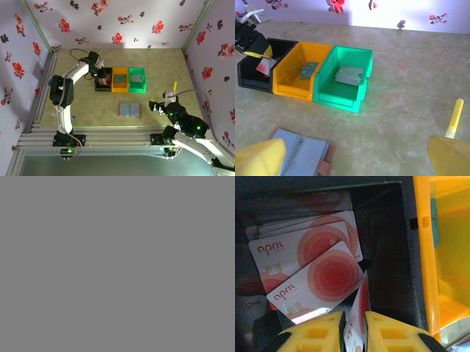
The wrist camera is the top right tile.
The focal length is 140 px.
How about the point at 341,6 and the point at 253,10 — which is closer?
the point at 253,10

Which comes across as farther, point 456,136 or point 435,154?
point 456,136

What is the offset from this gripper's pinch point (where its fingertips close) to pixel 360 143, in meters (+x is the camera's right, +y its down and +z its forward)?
(0.014, 0.087, 0.229)

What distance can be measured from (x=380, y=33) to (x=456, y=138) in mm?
477

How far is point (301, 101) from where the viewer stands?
405 mm

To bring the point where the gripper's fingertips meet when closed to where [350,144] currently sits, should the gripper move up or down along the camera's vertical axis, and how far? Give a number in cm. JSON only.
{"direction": "down", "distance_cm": 8.9}

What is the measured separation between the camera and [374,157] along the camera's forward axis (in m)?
0.301

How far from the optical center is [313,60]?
1.621 feet

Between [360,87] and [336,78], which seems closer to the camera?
[360,87]

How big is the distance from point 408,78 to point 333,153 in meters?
0.305

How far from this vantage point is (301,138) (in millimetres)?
326

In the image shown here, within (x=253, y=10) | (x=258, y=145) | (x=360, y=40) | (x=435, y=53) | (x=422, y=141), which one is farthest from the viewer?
(x=360, y=40)

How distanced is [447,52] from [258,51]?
1.999 ft

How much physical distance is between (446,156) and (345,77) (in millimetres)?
374

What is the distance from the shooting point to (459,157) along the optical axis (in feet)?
0.219

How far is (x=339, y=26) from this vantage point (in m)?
0.673

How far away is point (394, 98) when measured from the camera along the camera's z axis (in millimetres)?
395

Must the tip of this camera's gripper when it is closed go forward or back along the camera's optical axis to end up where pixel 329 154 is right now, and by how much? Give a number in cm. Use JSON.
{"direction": "forward", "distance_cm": 21.3}

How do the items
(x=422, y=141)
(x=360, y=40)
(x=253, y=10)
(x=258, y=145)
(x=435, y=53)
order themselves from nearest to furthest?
(x=258, y=145) → (x=422, y=141) → (x=253, y=10) → (x=435, y=53) → (x=360, y=40)

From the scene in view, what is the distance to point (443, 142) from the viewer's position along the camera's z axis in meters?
0.079

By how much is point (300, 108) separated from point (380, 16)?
1.646ft

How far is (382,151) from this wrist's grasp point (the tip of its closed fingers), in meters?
0.244

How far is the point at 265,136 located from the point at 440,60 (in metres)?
0.572

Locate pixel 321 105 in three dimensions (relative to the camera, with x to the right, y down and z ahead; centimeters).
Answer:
(-8.8, 4.7, 39.1)

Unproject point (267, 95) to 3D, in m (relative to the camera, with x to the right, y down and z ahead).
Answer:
(-0.257, 0.022, 0.422)

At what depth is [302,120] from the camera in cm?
36.4

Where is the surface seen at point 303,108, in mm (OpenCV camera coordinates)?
(-136, 54, 389)
